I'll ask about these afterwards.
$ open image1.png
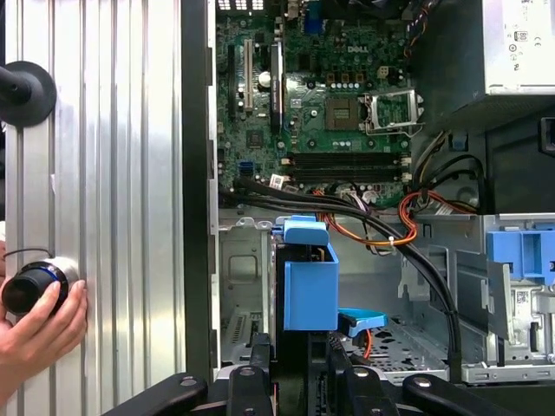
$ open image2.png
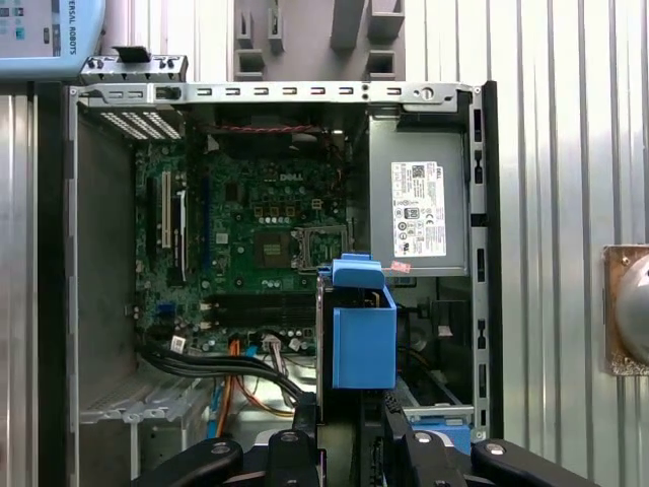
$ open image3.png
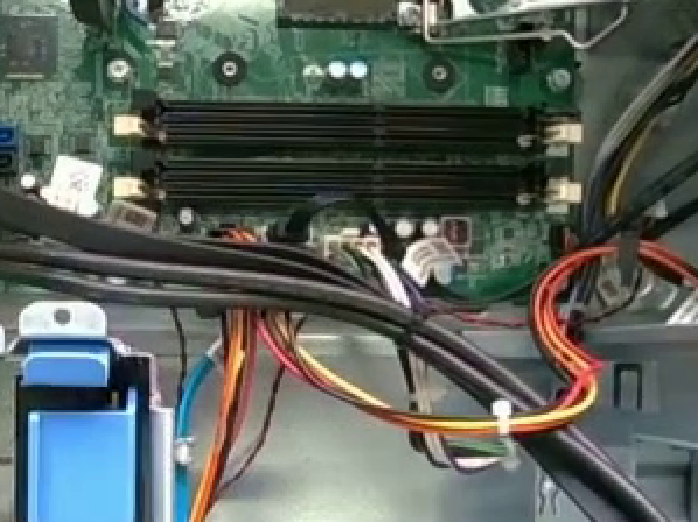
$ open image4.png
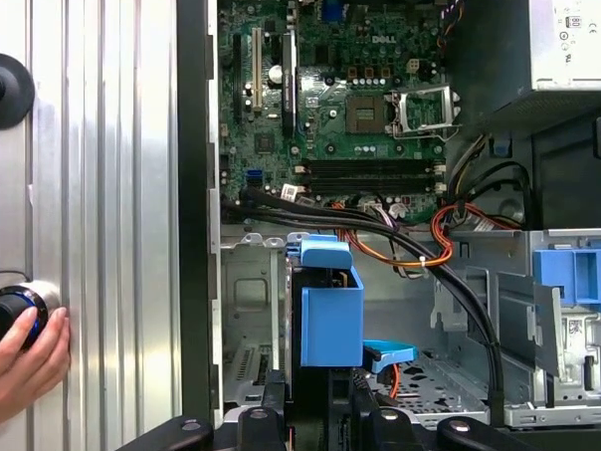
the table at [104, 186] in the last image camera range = 16.9 in
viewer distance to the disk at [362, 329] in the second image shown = 5.0 in
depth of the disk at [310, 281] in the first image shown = 5.0 in
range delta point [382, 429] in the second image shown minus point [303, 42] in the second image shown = -13.8 in
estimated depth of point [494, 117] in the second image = 12.4 in
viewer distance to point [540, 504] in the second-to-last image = 11.6 in
